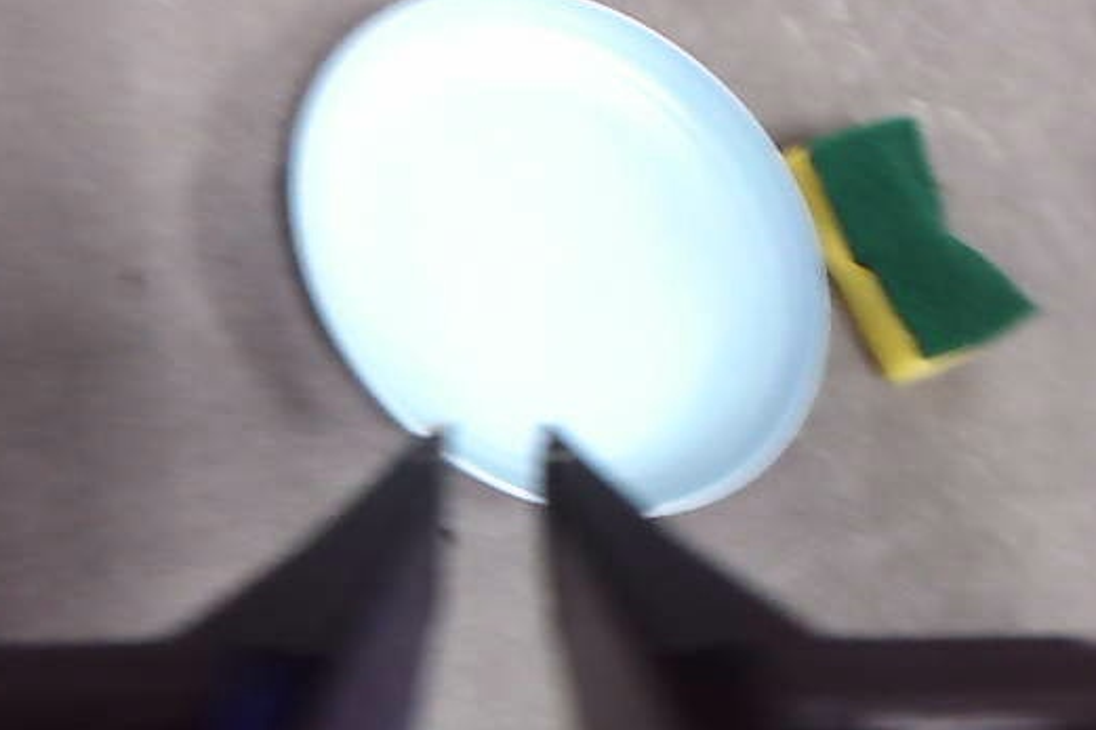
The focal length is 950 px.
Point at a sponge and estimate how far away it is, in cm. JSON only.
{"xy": [916, 247], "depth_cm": 38.1}
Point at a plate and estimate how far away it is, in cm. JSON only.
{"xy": [552, 230], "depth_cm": 35.0}
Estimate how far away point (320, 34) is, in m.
0.356
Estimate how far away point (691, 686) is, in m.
0.064
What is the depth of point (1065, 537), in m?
0.389
